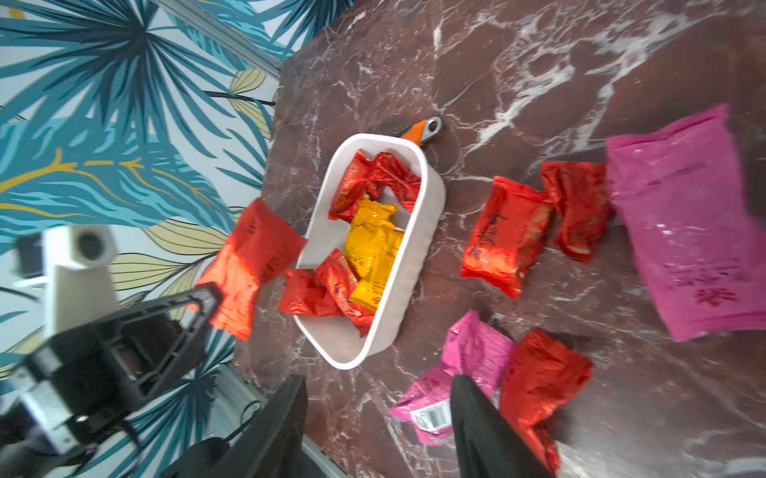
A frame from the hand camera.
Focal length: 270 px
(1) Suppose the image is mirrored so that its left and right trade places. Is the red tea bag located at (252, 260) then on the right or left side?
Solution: right
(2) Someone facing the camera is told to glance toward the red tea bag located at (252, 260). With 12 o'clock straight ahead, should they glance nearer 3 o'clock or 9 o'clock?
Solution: 3 o'clock
